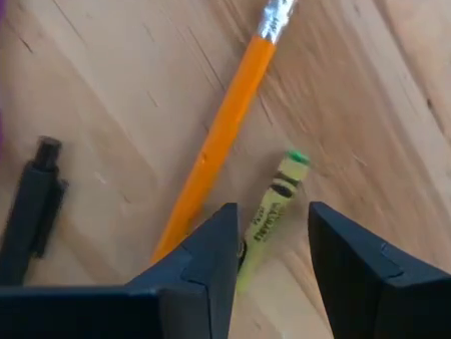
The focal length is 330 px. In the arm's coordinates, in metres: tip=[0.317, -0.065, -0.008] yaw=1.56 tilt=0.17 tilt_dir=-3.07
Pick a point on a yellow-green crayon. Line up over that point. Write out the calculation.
Yellow-green crayon: at (274, 211)
Where the gripper would land: (272, 213)
Error right in the image ≈ 0.001 m
Error up in the image ≈ 0.001 m
Image right, in the arm's axes = (cos(yaw), sin(yaw)) = (cos(1.56), sin(1.56)) = (0.011, 1.000)
Image up, in the arm's axes = (-sin(yaw), cos(yaw)) = (-1.000, 0.011)
Move = error right * image right + error up * image up = 0.001 * (0.011, 1.000) + 0.001 * (-1.000, 0.011) = (-0.001, 0.001) m
Goal = tip + move = (0.317, -0.065) + (-0.001, 0.001) = (0.316, -0.064) m
Length of the move = sqrt((-0.001)^2 + 0.001^2) = 0.001 m
Lined up already (within 0.02 m)? 0.001 < 0.02, so yes
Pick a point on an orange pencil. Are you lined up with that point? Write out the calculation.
Orange pencil: at (228, 128)
Where the gripper would land: (272, 213)
Error right in the image ≈ -0.014 m
Error up in the image ≈ 0.029 m
Image right, in the arm's axes = (cos(yaw), sin(yaw)) = (cos(1.56), sin(1.56)) = (0.011, 1.000)
Image up, in the arm's axes = (-sin(yaw), cos(yaw)) = (-1.000, 0.011)
Move = error right * image right + error up * image up = -0.014 * (0.011, 1.000) + 0.029 * (-1.000, 0.011) = (-0.029, -0.014) m
Goal = tip + move = (0.317, -0.065) + (-0.029, -0.014) = (0.288, -0.079) m
Length of the move = sqrt((-0.029)^2 + (-0.014)^2) = 0.032 m
Lined up (within 0.02 m)? 0.032 >= 0.02, so no
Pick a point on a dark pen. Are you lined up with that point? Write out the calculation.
Dark pen: at (29, 211)
Where the gripper would land: (272, 213)
Error right in the image ≈ -0.080 m
Error up in the image ≈ 0.002 m
Image right, in the arm's axes = (cos(yaw), sin(yaw)) = (cos(1.56), sin(1.56)) = (0.011, 1.000)
Image up, in the arm's axes = (-sin(yaw), cos(yaw)) = (-1.000, 0.011)
Move = error right * image right + error up * image up = -0.080 * (0.011, 1.000) + 0.002 * (-1.000, 0.011) = (-0.003, -0.080) m
Goal = tip + move = (0.317, -0.065) + (-0.003, -0.080) = (0.314, -0.145) m
Length of the move = sqrt((-0.003)^2 + (-0.080)^2) = 0.080 m
Lined up (within 0.02 m)? 0.080 >= 0.02, so no
